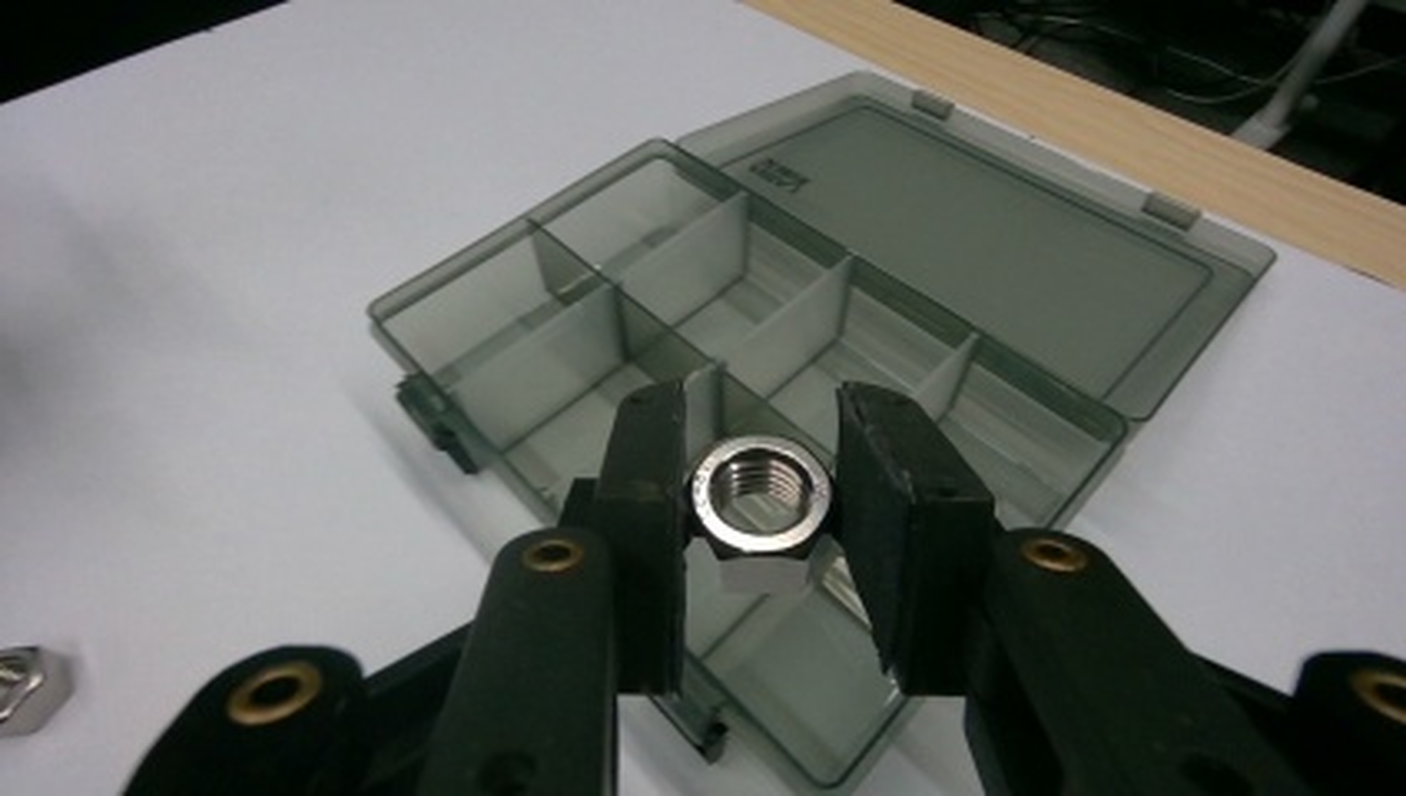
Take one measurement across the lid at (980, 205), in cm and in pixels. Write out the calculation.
Real size ≈ 20.0 cm
Endpoints: (793, 96), (1208, 339)
Size in the image = sqrt((1208 - 793)^2 + (339 - 96)^2) = 481 px
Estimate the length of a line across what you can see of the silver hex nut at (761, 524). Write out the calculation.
Real size ≈ 1.9 cm
Endpoints: (761, 436), (761, 592)
Size in the image = 592 - 436 = 156 px
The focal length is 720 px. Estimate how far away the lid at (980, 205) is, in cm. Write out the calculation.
Depth = focal length * real size / size in the image = 720 * 20.0 / 481 = 29.9 cm
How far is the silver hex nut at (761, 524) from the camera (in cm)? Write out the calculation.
Depth = focal length * real size / size in the image = 720 * 1.9 / 156 = 8.8 cm
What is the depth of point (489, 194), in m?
0.332
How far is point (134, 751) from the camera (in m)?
0.194
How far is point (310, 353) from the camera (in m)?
0.278
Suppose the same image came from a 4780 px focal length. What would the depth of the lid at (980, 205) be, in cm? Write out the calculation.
Depth = focal length * real size / size in the image = 4780 * 20.0 / 481 = 198.8 cm
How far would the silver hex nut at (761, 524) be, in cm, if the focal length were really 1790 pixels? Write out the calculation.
Depth = focal length * real size / size in the image = 1790 * 1.9 / 156 = 21.8 cm
